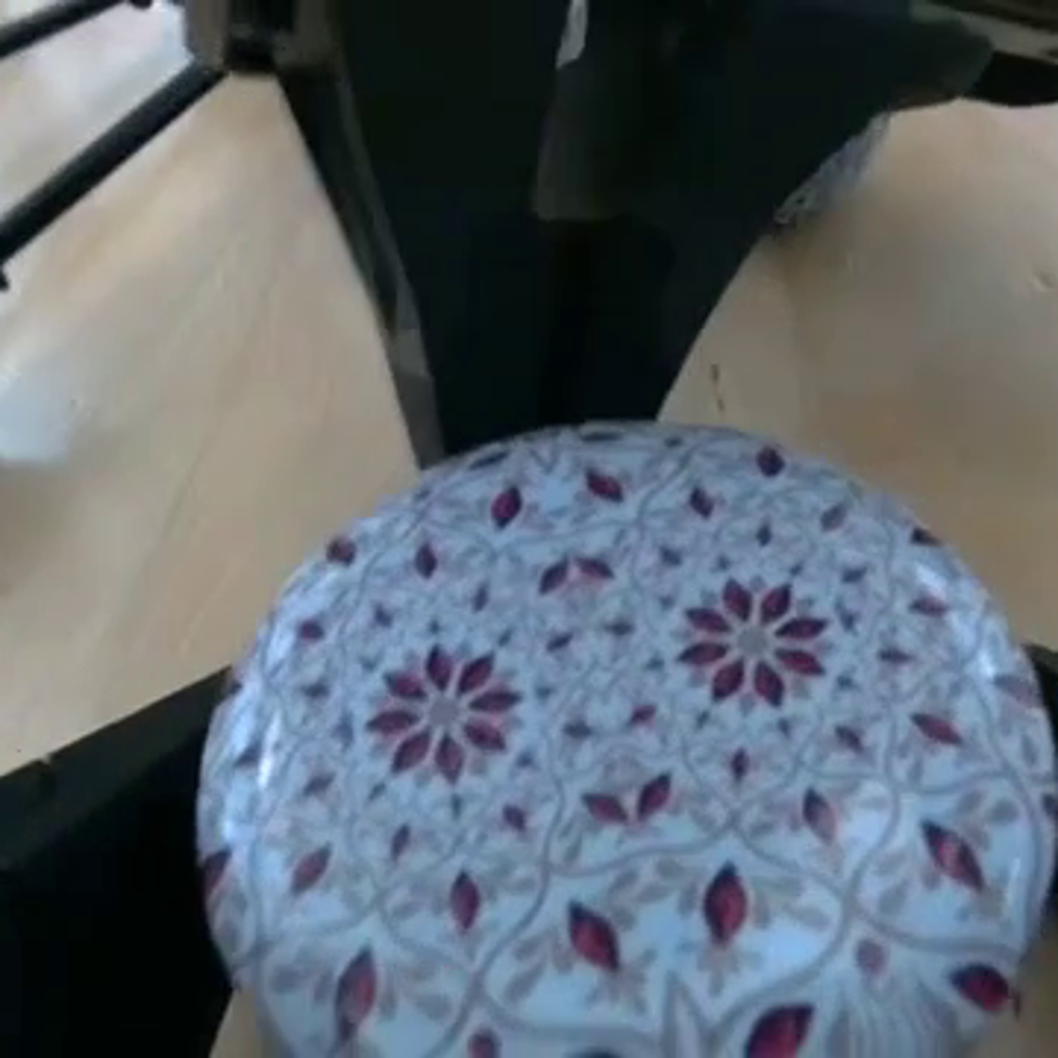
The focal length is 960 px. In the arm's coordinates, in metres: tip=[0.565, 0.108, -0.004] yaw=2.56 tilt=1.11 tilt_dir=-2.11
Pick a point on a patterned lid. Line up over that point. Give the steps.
Patterned lid: pixel (627, 789)
Going straight down, the gripper lands at: (672, 683)
Error right in the picture ≈ -0.005 m
Error up in the picture ≈ -0.026 m
Picture right, in the arm's axes = (cos(yaw), sin(yaw)) = (cos(2.56), sin(2.56)) = (-0.836, 0.549)
Picture up, in the arm's axes = (-sin(yaw), cos(yaw)) = (-0.549, -0.836)
Move = error right * picture right + error up * picture up = -0.005 * (-0.836, 0.549) + (-0.026) * (-0.549, -0.836) = (0.018, 0.019) m
Goal = tip + move = (0.565, 0.108) + (0.018, 0.019) = (0.583, 0.127) m
Length of the move = sqrt(0.018^2 + 0.019^2) = 0.026 m
Lined up before moving (within 0.02 m)? 0.026 >= 0.02, so no
